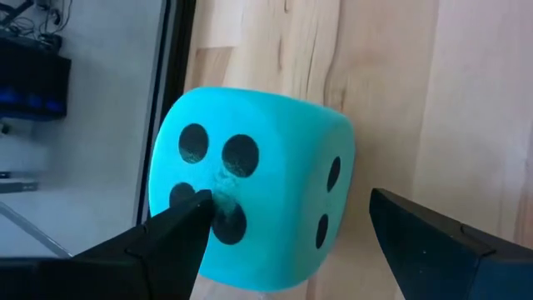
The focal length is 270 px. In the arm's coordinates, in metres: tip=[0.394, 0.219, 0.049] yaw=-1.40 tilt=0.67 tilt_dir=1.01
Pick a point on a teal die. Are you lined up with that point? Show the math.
Teal die: at (258, 146)
Spot straight below the gripper: (293, 199)
Offset right in the picture: about -0.006 m
Offset up in the picture: about 0.020 m
Picture right, in the arm's axes = (cos(yaw), sin(yaw)) = (cos(-1.40), sin(-1.40)) = (0.170, -0.985)
Picture up, in the arm's axes = (-sin(yaw), cos(yaw)) = (0.985, 0.170)
Move = offset right * picture right + offset up * picture up = -0.006 * (0.170, -0.985) + 0.020 * (0.985, 0.170) = (0.019, 0.009) m
Goal = tip + move = (0.394, 0.219) + (0.019, 0.009) = (0.413, 0.228) m
Distance to move = sqrt(0.019^2 + 0.009^2) = 0.021 m
Lined up (within 0.02 m)? 0.021 >= 0.02, so no
